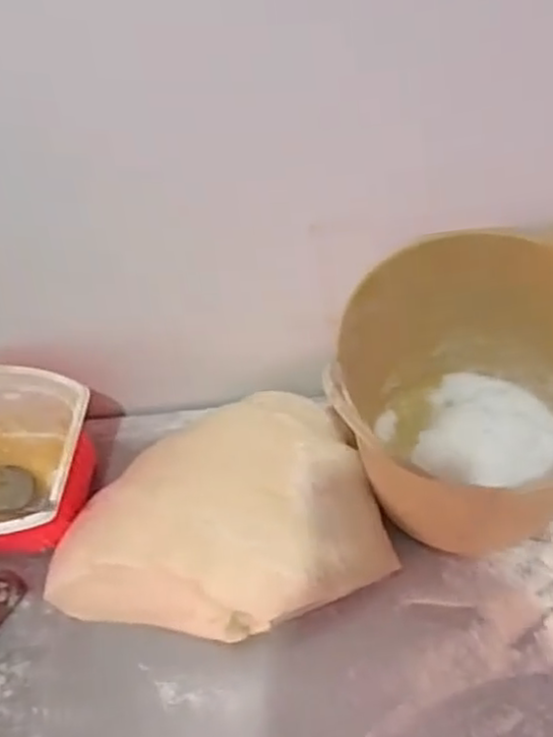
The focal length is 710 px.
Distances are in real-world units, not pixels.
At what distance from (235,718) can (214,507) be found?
15.2cm

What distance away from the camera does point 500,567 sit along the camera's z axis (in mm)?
516

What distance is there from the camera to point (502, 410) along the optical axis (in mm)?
579

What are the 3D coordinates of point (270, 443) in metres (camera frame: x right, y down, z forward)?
(-0.002, 0.060, 0.537)

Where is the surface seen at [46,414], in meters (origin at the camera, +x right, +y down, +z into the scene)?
(-0.171, 0.043, 0.593)

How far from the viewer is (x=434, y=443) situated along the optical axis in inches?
22.65

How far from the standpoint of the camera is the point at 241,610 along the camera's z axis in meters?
0.477

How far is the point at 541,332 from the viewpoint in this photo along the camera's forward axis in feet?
1.773

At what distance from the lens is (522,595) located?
0.500m

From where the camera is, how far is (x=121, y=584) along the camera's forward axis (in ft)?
1.661

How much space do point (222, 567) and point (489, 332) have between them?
29.1 centimetres

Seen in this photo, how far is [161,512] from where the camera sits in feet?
1.666

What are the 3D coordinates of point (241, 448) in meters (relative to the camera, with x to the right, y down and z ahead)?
(-0.022, 0.063, 0.536)

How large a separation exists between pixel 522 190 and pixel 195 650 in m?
0.492

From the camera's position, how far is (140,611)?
0.501 metres
